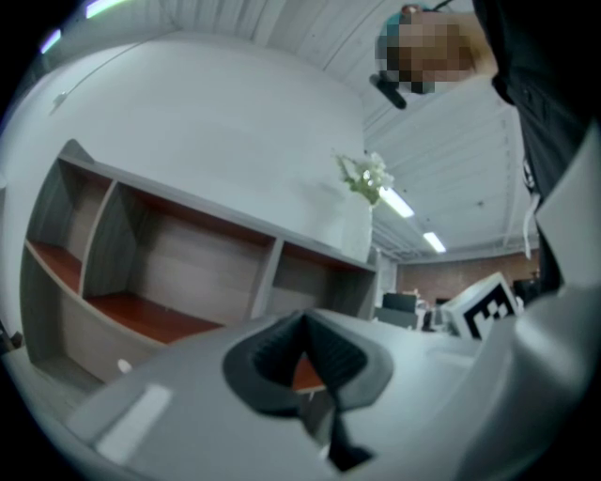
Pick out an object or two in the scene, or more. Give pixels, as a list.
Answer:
- shelf [168, 272]

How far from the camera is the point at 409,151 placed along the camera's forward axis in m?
1.314

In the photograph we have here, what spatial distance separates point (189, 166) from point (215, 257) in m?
0.250

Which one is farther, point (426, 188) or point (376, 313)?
point (376, 313)

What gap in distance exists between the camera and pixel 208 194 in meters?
0.301

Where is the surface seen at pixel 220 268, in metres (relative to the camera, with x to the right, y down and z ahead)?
(-0.179, 0.062, 0.283)

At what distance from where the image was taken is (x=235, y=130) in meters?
0.353

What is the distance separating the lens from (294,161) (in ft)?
1.428

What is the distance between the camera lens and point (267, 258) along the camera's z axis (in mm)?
242

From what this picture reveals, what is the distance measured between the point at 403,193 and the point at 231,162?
2.583 meters

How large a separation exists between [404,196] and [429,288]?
3.276 metres

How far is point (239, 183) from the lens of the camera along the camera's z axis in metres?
0.342

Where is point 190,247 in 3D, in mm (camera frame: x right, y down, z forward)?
(-244, 17, 263)

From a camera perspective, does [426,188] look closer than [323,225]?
No

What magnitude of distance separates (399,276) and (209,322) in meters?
5.759

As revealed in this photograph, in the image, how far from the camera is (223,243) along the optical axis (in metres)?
0.293

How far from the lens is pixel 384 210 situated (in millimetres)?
2608

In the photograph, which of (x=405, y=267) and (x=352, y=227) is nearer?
(x=352, y=227)
